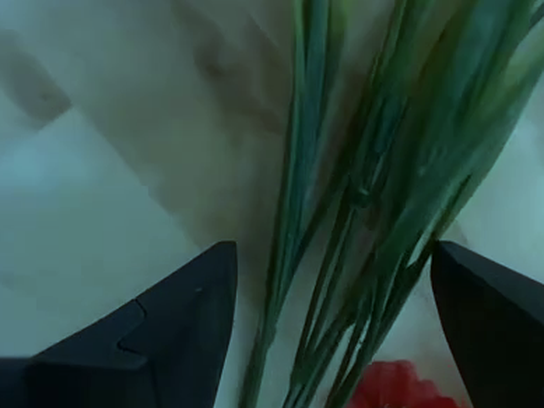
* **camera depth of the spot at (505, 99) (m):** 0.109
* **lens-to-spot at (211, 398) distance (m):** 0.086
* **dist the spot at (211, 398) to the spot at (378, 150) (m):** 0.068
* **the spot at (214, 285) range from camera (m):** 0.083
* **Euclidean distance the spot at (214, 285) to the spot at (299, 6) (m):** 0.072
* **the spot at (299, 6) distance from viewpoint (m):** 0.111
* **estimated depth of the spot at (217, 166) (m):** 0.114
